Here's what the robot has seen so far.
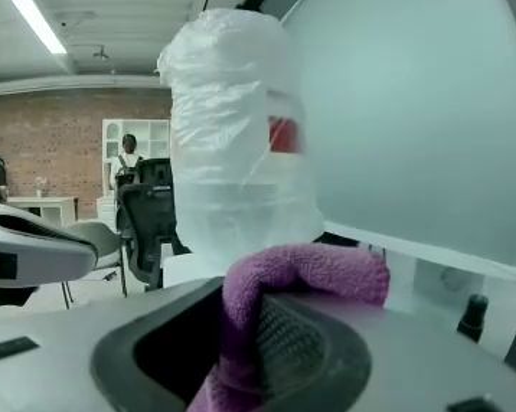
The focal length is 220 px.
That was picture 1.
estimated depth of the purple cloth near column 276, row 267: 0.089 m
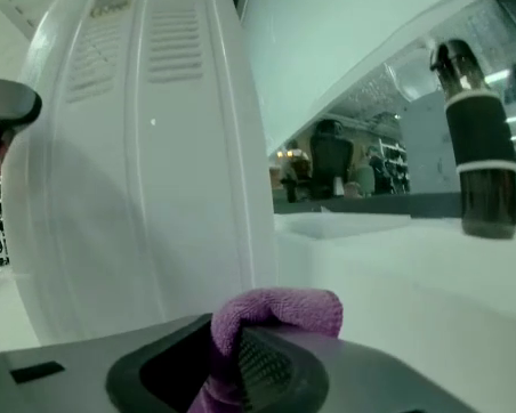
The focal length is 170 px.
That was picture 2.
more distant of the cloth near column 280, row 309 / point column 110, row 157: point column 110, row 157
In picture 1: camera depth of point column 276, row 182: 0.324 m
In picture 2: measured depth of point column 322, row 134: 1.564 m
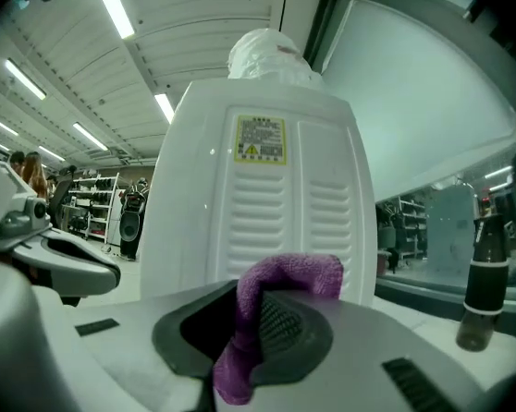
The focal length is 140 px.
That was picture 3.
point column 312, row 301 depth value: 0.068 m
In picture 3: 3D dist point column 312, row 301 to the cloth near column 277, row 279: 0.026 m
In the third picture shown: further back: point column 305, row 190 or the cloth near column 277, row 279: point column 305, row 190
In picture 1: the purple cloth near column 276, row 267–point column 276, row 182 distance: 0.243 m
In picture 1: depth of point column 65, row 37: 1.579 m
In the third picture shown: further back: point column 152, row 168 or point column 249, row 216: point column 152, row 168
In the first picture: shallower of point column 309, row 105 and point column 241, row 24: point column 241, row 24
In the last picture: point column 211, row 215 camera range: 0.128 m
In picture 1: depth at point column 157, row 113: 2.979 m
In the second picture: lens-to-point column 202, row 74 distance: 0.131 m
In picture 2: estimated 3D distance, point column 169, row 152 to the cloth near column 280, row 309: 0.131 m
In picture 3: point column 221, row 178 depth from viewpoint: 0.137 m
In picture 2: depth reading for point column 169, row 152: 0.120 m
